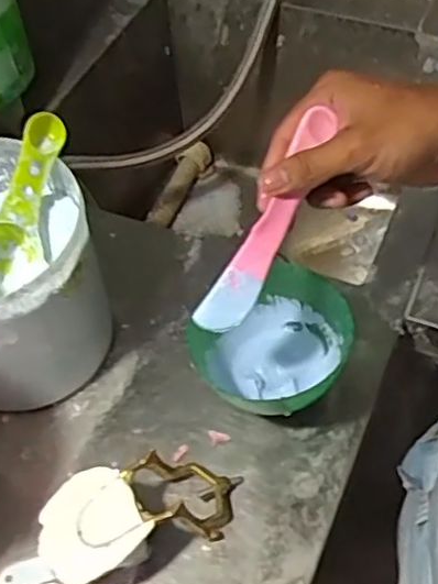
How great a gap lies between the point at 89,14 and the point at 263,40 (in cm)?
21.9

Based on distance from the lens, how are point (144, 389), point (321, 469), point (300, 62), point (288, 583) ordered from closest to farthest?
point (288, 583), point (321, 469), point (144, 389), point (300, 62)

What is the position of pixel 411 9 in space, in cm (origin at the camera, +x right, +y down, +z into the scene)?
(23.5, -34.5, 87.9)

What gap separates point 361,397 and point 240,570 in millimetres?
169

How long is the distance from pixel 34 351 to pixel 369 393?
266 millimetres

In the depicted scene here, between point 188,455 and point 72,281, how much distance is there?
0.537ft

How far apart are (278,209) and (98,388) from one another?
23.3cm

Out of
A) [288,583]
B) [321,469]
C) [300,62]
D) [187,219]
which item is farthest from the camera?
[187,219]

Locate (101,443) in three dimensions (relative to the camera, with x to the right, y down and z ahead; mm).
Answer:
(-93, 121, 565)

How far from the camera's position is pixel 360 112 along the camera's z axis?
1.435 feet

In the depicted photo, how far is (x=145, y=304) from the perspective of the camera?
0.656 meters

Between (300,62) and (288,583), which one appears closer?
(288,583)

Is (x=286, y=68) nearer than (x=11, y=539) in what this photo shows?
No

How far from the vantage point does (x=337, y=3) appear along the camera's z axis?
904mm

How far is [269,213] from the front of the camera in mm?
464

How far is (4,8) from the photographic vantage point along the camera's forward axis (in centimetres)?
68.9

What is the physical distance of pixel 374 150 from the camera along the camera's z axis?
425mm

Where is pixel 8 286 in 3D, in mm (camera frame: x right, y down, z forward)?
(-163, -4, 563)

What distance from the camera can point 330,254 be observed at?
1.033 m

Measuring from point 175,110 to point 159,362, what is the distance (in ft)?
1.894

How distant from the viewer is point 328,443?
1.787 ft

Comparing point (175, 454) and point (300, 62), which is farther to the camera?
point (300, 62)

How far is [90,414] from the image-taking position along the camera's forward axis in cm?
58.0
